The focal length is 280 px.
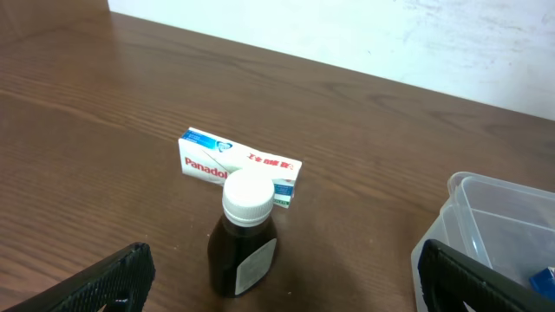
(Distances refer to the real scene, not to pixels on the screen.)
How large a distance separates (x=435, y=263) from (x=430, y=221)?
26.9cm

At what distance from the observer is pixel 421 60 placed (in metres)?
0.537

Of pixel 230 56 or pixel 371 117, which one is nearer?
pixel 371 117

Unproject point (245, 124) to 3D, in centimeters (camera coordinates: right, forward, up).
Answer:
(-4.8, 39.8, 4.6)

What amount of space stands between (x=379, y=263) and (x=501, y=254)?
11.9 centimetres

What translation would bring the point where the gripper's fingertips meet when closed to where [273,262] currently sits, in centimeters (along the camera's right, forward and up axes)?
(-0.5, 15.7, -6.1)

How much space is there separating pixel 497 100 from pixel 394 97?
0.216 meters

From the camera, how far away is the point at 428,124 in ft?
1.538

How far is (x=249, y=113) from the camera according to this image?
0.419 metres

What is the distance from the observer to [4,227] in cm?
24.0

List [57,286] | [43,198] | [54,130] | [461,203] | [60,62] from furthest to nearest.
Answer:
[60,62] > [54,130] > [43,198] > [461,203] > [57,286]

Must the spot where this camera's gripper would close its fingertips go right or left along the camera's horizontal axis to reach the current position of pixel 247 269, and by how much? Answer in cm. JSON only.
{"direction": "left", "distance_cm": 2.2}

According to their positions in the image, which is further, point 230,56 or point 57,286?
point 230,56

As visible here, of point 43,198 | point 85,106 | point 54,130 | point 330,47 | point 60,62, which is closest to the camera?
point 43,198

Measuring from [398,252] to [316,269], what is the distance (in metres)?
0.089

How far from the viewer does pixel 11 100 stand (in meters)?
0.365

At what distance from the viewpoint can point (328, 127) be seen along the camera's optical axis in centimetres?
41.9

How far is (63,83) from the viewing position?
0.409 m

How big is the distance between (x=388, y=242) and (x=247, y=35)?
491mm

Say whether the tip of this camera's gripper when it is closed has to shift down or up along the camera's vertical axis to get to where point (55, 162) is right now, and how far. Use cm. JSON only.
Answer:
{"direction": "up", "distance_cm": 2.7}

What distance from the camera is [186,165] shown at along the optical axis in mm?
301

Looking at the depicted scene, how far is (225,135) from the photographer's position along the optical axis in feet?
1.221

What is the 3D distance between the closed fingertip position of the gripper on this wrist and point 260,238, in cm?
8.9

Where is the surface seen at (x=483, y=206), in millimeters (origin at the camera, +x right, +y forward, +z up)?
(174, 239, -43)

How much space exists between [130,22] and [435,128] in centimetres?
64.8

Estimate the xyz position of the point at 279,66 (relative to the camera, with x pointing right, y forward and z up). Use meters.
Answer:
(-0.001, 0.552, 0.177)

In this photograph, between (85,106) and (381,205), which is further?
(85,106)
